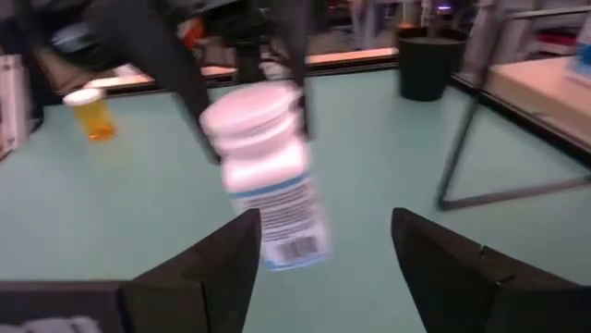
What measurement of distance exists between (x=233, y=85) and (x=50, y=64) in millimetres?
307

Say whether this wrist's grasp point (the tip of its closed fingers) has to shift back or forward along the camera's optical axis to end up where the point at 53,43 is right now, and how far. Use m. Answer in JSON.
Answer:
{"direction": "forward", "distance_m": 0.034}

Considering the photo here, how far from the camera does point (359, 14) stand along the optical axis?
9.022 feet

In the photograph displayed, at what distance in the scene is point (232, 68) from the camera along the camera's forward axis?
22.64 inches

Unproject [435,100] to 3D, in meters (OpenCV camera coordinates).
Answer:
(0.232, -0.113, 0.500)

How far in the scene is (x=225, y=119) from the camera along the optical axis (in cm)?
11.4

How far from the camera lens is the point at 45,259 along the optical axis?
0.894 ft

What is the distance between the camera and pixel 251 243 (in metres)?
0.089

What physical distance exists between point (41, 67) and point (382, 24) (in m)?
2.703

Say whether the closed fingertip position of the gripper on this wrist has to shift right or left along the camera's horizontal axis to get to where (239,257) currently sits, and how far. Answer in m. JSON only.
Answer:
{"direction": "left", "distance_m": 0.026}

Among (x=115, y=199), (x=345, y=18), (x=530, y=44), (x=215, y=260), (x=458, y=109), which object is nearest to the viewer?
(x=215, y=260)

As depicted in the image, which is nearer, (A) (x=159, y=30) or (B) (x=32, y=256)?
(A) (x=159, y=30)

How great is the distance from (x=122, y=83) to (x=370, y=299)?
591mm

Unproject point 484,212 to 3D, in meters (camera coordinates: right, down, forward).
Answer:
(0.190, 0.045, 0.300)

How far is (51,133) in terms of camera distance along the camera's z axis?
1.494ft

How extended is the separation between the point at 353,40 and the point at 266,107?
3314mm

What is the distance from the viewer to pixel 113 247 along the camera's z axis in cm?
28.1

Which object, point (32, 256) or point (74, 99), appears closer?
point (32, 256)

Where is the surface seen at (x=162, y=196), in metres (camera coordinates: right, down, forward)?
(-0.151, 0.032, 0.334)

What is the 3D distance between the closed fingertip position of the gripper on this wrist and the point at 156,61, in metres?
0.097

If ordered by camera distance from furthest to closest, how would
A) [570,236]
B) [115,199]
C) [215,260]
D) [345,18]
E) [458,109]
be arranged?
[345,18] → [458,109] → [115,199] → [570,236] → [215,260]

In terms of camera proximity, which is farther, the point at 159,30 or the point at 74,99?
the point at 74,99

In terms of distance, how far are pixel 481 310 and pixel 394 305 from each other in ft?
0.617

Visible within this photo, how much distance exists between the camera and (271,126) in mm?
115

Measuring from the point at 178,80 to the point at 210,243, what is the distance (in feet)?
0.273

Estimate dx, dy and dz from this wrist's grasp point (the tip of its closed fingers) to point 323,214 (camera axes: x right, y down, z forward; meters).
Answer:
(0.016, 0.029, 0.197)

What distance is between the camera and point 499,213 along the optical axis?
0.979ft
